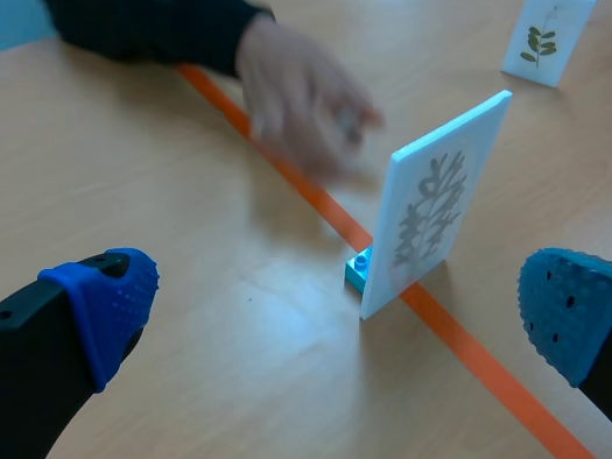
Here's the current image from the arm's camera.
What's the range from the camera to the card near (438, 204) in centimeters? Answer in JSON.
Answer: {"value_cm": 28.1}
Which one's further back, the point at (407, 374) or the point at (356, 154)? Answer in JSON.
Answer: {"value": "point at (356, 154)"}
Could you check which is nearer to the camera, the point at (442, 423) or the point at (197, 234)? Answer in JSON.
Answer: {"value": "point at (442, 423)"}
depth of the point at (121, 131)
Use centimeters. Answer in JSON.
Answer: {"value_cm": 43.8}
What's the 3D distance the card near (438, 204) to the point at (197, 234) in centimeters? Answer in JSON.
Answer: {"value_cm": 18.9}
